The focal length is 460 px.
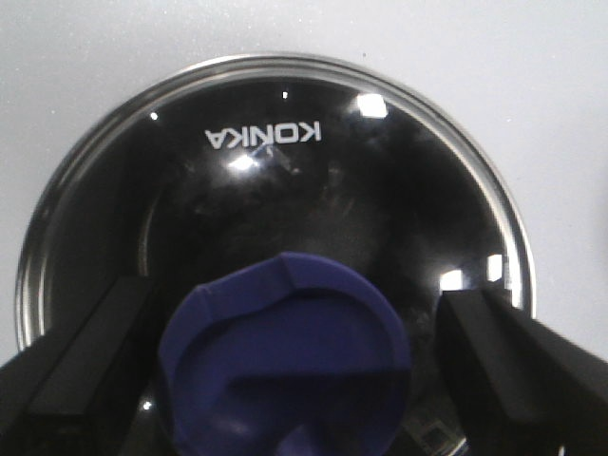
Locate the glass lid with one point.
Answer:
(285, 181)

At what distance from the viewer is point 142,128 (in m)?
0.156

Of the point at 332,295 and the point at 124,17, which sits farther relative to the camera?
the point at 124,17

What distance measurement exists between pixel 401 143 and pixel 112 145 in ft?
0.318

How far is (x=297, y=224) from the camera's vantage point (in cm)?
17.1

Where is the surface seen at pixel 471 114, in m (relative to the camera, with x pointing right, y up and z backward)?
(0.086, 0.048, -0.242)

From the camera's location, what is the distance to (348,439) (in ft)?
0.362

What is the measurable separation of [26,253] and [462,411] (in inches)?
5.45

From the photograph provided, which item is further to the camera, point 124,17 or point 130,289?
point 124,17

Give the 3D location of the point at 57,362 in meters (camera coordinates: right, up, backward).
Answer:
(-0.043, -0.027, -0.083)

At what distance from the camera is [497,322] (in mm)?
98

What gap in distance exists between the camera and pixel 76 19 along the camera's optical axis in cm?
23.1

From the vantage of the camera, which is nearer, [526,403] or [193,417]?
[526,403]

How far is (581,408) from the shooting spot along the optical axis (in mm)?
73

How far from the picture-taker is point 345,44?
23.7 cm

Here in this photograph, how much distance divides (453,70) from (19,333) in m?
0.220

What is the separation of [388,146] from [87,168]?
0.331 feet

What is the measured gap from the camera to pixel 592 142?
0.245 meters
